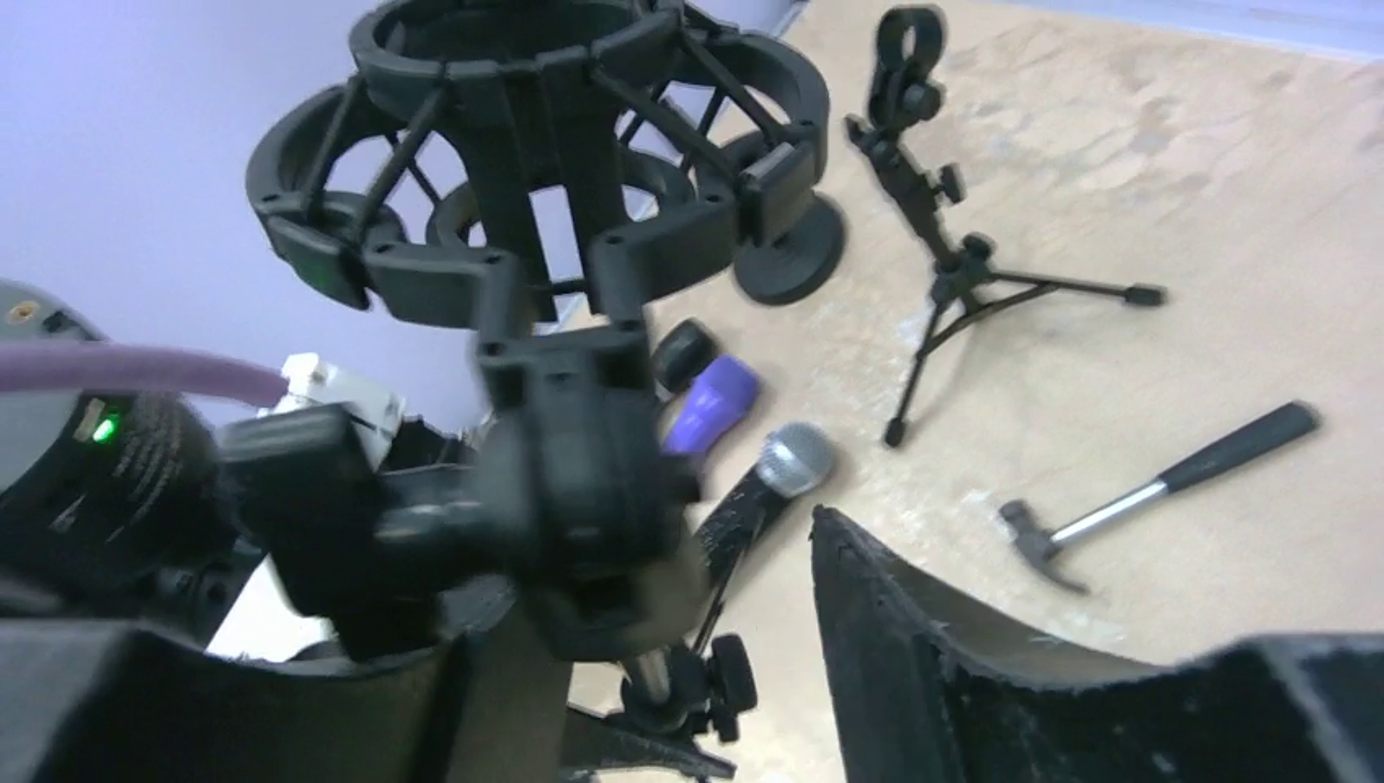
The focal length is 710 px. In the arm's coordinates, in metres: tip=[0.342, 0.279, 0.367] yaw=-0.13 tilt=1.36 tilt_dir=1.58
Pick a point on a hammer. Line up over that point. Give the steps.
Hammer: pixel (1290, 423)
Where the gripper would land: (1038, 692)
Gap right in the image ≈ 0.157 m
Gap up in the image ≈ 0.120 m
Image right, in the arm's axes = (cos(yaw), sin(yaw)) = (cos(-0.13), sin(-0.13)) = (0.992, -0.130)
Image up, in the arm's axes = (-sin(yaw), cos(yaw)) = (0.130, 0.992)
Move = gap right × image right + gap up × image up = 0.157 × (0.992, -0.130) + 0.120 × (0.130, 0.992) = (0.171, 0.099) m
Goal = tip + move = (0.342, 0.279) + (0.171, 0.099) = (0.513, 0.378) m
Distance to move = √(0.171² + 0.099²) = 0.198 m
Already lined up (within 0.02 m)? 0.198 ≥ 0.02, so no
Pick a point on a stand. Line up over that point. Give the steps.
Stand: pixel (906, 93)
Where the gripper would land: (1038, 692)
Gap right in the image ≈ 0.038 m (measured in the arm's xy plane; from this camera angle, the point appears left of the landing spot)
Gap up in the image ≈ 0.238 m
Image right, in the arm's axes = (cos(yaw), sin(yaw)) = (cos(-0.13), sin(-0.13)) = (0.992, -0.130)
Image up, in the arm's axes = (-sin(yaw), cos(yaw)) = (0.130, 0.992)
Move = gap right × image right + gap up × image up = 0.038 × (0.992, -0.130) + 0.238 × (0.130, 0.992) = (0.069, 0.231) m
Goal = tip + move = (0.342, 0.279) + (0.069, 0.231) = (0.411, 0.510) m
Distance to move = √(0.069² + 0.231²) = 0.241 m
Already lined up (within 0.02 m)? 0.241 ≥ 0.02, so no
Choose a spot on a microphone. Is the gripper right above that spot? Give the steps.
Microphone: pixel (723, 395)
Where the gripper would land: (1038, 692)
Gap right in the image ≈ -0.176 m
Gap up in the image ≈ 0.226 m
Image right, in the arm's axes = (cos(yaw), sin(yaw)) = (cos(-0.13), sin(-0.13)) = (0.992, -0.130)
Image up, in the arm's axes = (-sin(yaw), cos(yaw)) = (0.130, 0.992)
Move = gap right × image right + gap up × image up = -0.176 × (0.992, -0.130) + 0.226 × (0.130, 0.992) = (-0.145, 0.247) m
Goal = tip + move = (0.342, 0.279) + (-0.145, 0.247) = (0.197, 0.526) m
Distance to move = √((-0.145)² + 0.247²) = 0.286 m
Lined up (within 0.02 m)? 0.286 ≥ 0.02, so no
